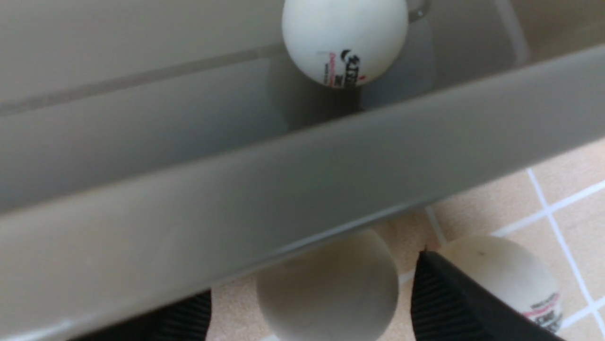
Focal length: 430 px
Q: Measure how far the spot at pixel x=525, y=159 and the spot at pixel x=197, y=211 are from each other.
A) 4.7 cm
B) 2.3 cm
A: A
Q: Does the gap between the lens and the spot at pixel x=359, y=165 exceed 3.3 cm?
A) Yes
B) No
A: A
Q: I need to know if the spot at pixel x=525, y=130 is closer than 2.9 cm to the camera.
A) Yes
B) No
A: B
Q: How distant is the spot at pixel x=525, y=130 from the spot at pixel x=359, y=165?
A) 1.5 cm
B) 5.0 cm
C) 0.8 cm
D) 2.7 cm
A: D
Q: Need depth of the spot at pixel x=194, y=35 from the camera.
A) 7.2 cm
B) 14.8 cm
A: B
